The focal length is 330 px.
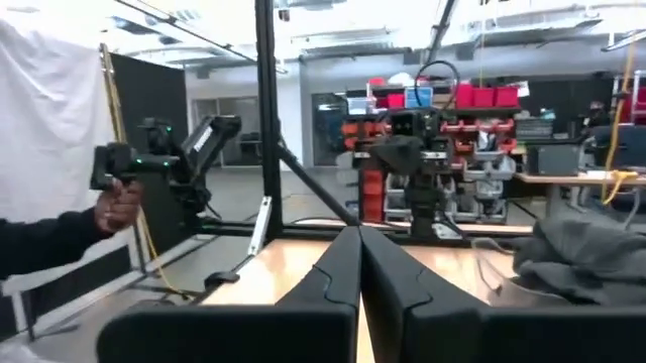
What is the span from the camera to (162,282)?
2.459 meters

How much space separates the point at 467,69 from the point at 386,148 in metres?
4.564

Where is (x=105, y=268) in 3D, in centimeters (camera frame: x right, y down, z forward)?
(-158.1, 61.9, 230.3)

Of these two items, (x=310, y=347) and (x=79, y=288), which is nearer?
(x=310, y=347)

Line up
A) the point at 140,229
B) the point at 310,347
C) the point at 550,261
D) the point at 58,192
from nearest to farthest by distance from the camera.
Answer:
the point at 310,347, the point at 550,261, the point at 58,192, the point at 140,229

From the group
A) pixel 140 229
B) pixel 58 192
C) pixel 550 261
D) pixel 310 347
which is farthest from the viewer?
pixel 140 229

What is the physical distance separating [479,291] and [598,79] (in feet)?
14.178

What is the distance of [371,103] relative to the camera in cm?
287.0

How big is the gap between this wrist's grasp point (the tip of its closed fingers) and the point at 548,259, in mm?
386

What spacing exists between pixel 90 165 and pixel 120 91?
0.602 metres

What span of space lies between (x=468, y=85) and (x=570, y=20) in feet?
9.852

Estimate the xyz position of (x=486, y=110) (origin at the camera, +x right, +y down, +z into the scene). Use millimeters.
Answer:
(1021, -460, 2028)

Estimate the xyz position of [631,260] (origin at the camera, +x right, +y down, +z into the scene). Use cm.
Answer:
(29.9, 7.6, 31.1)

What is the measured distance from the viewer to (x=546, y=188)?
2.283m

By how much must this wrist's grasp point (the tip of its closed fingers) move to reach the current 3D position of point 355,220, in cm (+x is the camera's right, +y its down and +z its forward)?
(6.4, 7.0, 66.3)

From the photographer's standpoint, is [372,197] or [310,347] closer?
[310,347]

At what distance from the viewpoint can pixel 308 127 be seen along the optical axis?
5.282 meters

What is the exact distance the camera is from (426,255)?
676 millimetres

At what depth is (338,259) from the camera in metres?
0.077

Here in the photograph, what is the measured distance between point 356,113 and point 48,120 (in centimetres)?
218.7

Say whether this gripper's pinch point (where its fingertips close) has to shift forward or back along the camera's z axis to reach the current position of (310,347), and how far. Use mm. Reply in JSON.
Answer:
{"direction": "back", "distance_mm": 75}

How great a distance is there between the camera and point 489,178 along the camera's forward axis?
2082 millimetres

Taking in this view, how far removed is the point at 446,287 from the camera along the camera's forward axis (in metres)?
0.063

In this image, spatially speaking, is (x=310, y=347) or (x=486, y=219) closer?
(x=310, y=347)

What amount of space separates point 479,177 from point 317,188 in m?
1.685

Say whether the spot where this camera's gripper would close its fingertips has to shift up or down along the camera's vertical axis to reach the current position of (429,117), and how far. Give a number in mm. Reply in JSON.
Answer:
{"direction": "up", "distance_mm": 141}

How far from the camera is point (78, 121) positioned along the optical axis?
79.36 inches
